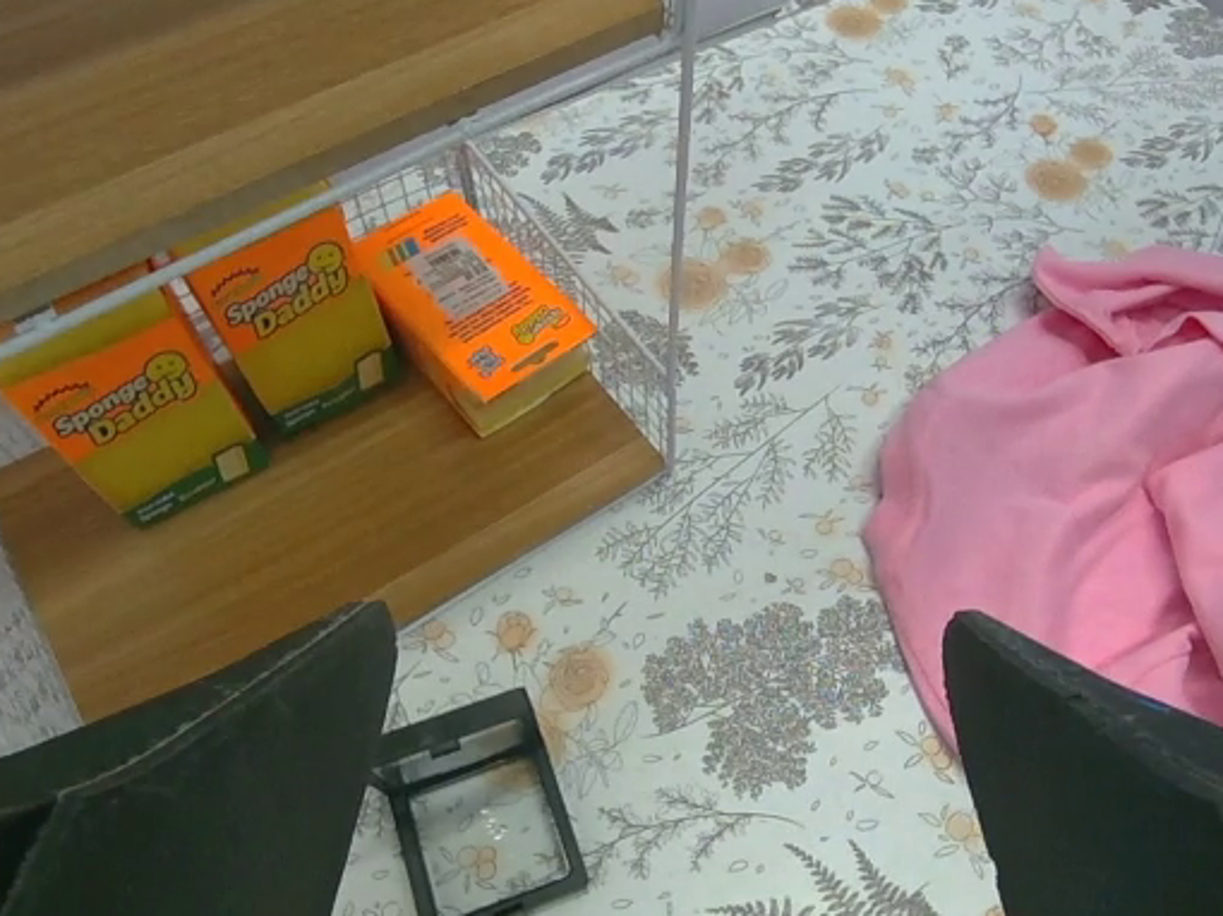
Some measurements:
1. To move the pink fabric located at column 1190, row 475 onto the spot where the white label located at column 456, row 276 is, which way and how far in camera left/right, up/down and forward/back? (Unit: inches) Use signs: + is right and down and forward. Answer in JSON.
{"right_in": -15.0, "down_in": -4.0, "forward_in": -0.4}
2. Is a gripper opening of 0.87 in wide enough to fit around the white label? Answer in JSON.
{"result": false}
